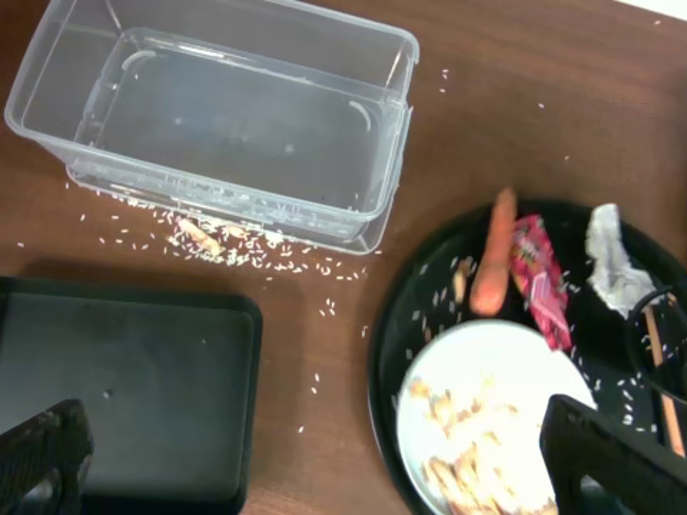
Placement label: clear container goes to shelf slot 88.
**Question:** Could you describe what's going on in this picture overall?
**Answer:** A wooden table is seen from above with a clear plastic container, a dark rectangular tray and a round black tray holding a white dish and assorted items. Small white grains are scattered across the table and the round tray. Dark gripper fingers show at the lower left and lower right edges.

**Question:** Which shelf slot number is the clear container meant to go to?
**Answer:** Slot 88

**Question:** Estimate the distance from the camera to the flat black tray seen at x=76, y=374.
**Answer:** 39.8 centimeters

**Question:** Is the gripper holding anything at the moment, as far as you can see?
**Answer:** No, nothing is visible gripped between its fingers.

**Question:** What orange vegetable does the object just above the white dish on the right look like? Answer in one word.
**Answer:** Carrot

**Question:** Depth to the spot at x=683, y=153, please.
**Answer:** 55.1 centimeters

